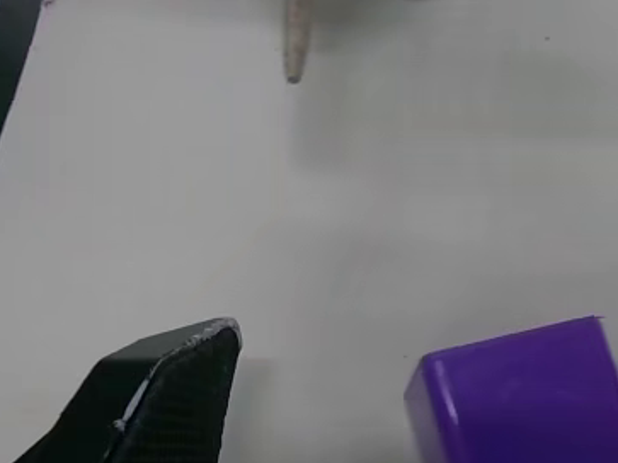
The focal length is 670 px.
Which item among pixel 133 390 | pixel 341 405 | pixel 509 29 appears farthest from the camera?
pixel 509 29

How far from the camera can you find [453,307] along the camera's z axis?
0.379 ft

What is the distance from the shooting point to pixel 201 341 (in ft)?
0.290

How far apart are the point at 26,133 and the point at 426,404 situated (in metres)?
0.093

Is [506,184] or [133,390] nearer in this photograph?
[133,390]

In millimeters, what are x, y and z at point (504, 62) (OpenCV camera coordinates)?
(41, -36, 138)

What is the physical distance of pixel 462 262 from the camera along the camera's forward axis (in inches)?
4.69

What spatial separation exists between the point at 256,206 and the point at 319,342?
29 mm

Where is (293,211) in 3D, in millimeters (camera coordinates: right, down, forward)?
(-3, -3, 125)

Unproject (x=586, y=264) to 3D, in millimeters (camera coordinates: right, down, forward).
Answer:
(51, 6, 117)

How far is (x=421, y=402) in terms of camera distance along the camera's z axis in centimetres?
9.3

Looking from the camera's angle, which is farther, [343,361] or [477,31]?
[477,31]

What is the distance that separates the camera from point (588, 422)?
3.27 inches

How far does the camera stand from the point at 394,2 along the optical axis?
14.5cm

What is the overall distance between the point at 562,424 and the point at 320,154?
0.070 metres

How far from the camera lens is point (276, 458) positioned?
0.106m

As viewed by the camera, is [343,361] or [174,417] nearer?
[174,417]

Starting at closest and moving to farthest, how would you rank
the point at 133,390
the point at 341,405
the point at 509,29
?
the point at 133,390
the point at 341,405
the point at 509,29

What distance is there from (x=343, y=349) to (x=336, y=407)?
10mm

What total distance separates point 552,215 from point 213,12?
0.081 m

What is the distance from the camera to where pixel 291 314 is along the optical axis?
0.384 ft

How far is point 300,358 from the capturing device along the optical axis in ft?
0.372

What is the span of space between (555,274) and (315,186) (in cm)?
4.8
